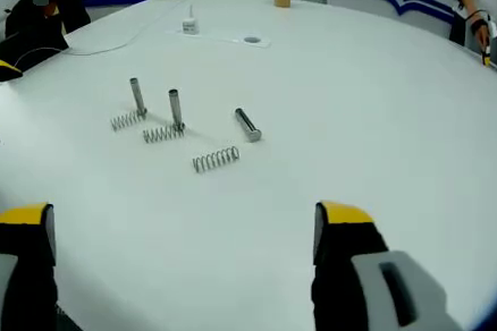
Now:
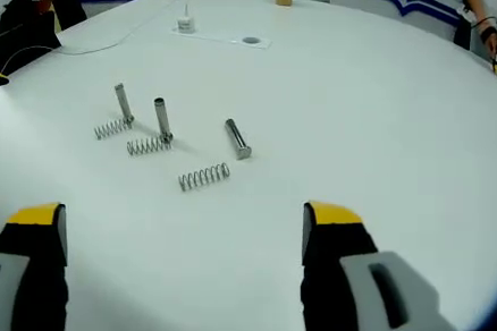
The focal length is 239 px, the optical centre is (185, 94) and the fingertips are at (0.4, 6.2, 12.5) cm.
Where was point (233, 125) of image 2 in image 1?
[242, 113]
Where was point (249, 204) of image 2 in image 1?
[258, 182]
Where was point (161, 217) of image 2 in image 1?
[177, 196]
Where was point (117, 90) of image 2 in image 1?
[132, 82]
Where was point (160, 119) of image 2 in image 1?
[174, 109]
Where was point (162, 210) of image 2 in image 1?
[178, 189]
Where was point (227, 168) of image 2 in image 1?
[237, 151]
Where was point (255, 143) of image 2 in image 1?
[264, 128]
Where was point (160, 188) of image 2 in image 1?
[173, 171]
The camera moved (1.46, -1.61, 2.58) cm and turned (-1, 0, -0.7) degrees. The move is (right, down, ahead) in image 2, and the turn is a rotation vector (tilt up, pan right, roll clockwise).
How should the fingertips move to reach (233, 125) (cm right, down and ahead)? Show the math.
Match in image 1: (242, 113)
Lens distortion: small
With the camera's turn undone = (242, 113) rotated by (1, 0, 0.7) degrees = (242, 110)
Disparity in y = 110 - 125 = -15 px
Pixels from centre = 110 - 94 = 16 px
Depth = (focal length × move down - pixels from centre × move ahead) / disparity = (239 × (-1.61) - 16 × 2.58) / (-15) = (-384.79 - 41.28) / (-15) = -426.07 / (-15) = 28.4 cm
Right of the camera = (x - centre x) × depth / focal length = (233 - 185) × 28.4 / 239 = 5.7 cm
Down from the camera = (y - centre y) × depth / focal length = (125 - 94) × 28.4 / 239 = 3.7 cm
Offset = (right, down, depth) - fingertips = (5.7, 3.7, 28.4) - (0.4, 6.2, 12.5) = (5.3, -2.5, 15.9) cm
Between the fingers? no
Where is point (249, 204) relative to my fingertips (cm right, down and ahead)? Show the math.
Match in image 1: (258, 182)
Lens distortion: too large to triangulate
Depth by eye ≈ 20.5 cm
Right of the camera ≈ 6.0 cm
Down from the camera ≈ 10.5 cm
Offset = (right, down, depth) - fingertips = (6.0, 10.5, 20.5) - (0.4, 6.2, 12.5) = (5.6, 4.3, 8.0) cm
Between the fingers? no
